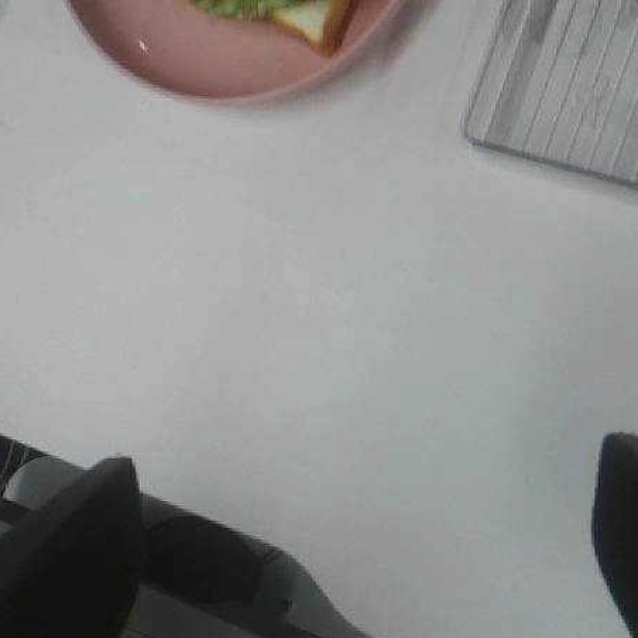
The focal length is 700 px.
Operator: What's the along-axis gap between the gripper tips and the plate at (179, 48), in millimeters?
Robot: Approximately 316 millimeters.
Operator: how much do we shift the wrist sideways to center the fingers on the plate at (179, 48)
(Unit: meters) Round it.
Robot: Around 0.09 meters to the left.
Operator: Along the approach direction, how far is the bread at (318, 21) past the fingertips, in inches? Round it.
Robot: 11 inches in the pointing direction.
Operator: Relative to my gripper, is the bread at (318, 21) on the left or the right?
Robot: Left, judging by the image.
